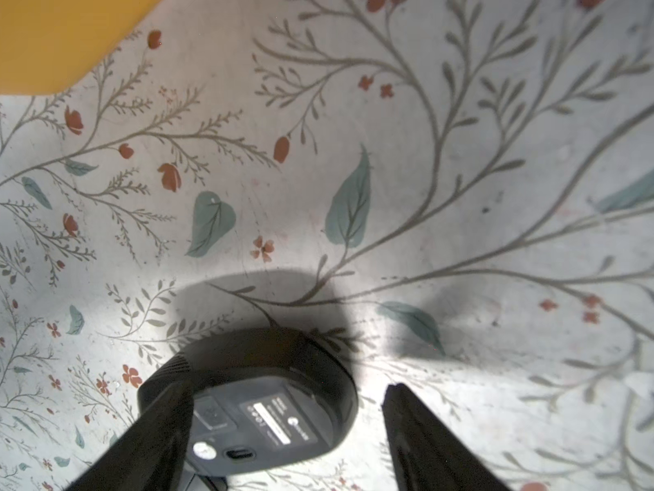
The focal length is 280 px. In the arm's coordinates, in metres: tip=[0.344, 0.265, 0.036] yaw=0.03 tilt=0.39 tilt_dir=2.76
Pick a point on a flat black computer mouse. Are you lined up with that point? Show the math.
Flat black computer mouse: at (263, 407)
Going straight down, the gripper lands at: (296, 388)
Error right in the picture ≈ -0.012 m
Error up in the picture ≈ -0.011 m
Picture right, in the arm's axes = (cos(yaw), sin(yaw)) = (cos(0.03), sin(0.03)) = (1.000, 0.030)
Picture up, in the arm's axes = (-sin(yaw), cos(yaw)) = (-0.030, 1.000)
Move = error right * picture right + error up * picture up = -0.012 * (1.000, 0.030) + (-0.011) * (-0.030, 1.000) = (-0.012, -0.011) m
New position = tip + move = (0.344, 0.265) + (-0.012, -0.011) = (0.332, 0.254) m
Length of the move = sqrt((-0.012)^2 + (-0.011)^2) = 0.016 m
Lined up (within 0.02 m)? 0.016 < 0.02, so yes
